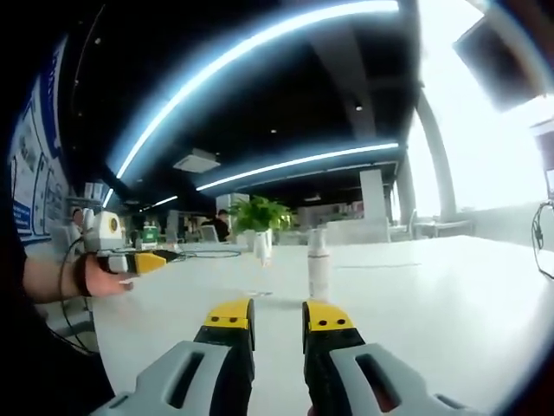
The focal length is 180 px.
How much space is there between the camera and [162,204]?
4.763 meters

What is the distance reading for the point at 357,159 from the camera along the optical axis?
13.739 feet

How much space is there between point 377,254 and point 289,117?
2.718 meters

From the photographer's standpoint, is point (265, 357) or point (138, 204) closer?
point (265, 357)

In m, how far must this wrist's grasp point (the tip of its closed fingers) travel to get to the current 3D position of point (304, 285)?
0.283

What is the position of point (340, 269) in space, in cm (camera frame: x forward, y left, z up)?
(50.7, -16.5, -16.8)

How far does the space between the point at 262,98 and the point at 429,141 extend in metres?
2.566

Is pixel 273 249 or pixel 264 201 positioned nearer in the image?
pixel 264 201

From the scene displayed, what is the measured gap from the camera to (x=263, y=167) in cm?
417.1

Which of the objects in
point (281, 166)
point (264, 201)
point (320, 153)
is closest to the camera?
point (264, 201)

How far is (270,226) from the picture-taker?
96.4 cm

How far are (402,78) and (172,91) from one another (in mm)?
3228

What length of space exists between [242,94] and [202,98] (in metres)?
0.587

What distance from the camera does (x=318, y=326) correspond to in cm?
7.4

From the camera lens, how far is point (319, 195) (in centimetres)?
519.4

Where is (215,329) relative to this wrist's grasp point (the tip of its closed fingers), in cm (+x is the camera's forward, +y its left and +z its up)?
(-5.8, 4.4, 0.0)

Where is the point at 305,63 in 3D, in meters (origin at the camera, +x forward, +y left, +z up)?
(1.679, -0.249, 1.823)

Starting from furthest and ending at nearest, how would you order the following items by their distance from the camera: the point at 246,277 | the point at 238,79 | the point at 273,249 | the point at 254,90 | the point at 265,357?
the point at 254,90, the point at 238,79, the point at 273,249, the point at 246,277, the point at 265,357

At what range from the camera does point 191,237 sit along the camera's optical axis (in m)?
4.776

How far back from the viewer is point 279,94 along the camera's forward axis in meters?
2.206

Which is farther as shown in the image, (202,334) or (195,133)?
(195,133)

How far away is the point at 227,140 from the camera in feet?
10.436

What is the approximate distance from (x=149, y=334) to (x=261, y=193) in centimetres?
507.1

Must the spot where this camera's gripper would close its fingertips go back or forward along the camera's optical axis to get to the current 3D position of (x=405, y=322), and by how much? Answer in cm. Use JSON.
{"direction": "forward", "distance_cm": 3.1}

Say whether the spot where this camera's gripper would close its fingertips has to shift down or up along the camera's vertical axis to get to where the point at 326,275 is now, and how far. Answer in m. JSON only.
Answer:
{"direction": "down", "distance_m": 0.041}

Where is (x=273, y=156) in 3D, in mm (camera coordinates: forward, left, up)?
(3875, 253, 1237)

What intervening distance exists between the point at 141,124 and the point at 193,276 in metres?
3.158
